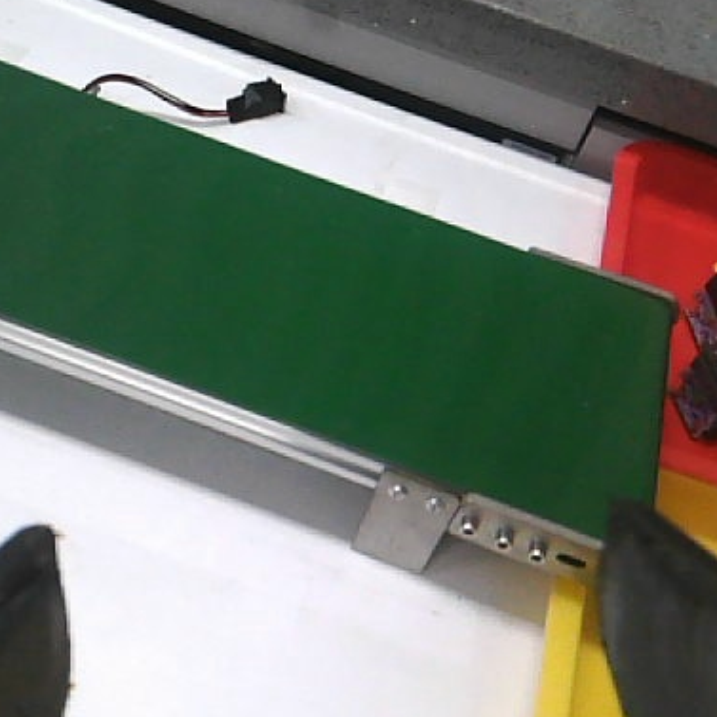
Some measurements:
### The long green conveyor belt @ (495, 371): nearer than 9 in to the end effector's fingertips? True or false?
false

